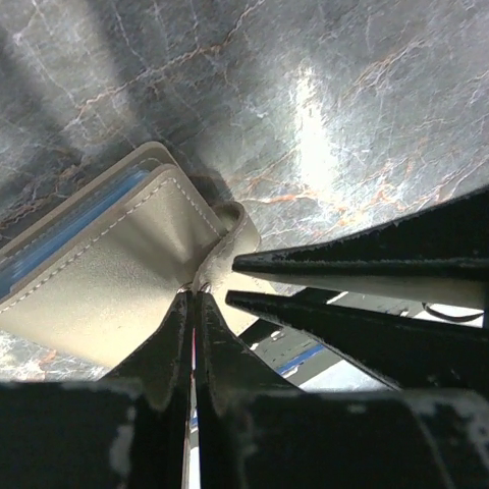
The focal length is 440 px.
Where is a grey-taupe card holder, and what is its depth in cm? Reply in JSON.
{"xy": [77, 285], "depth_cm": 12.7}
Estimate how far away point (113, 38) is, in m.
0.104
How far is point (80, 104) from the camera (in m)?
0.112
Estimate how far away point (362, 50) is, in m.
0.141
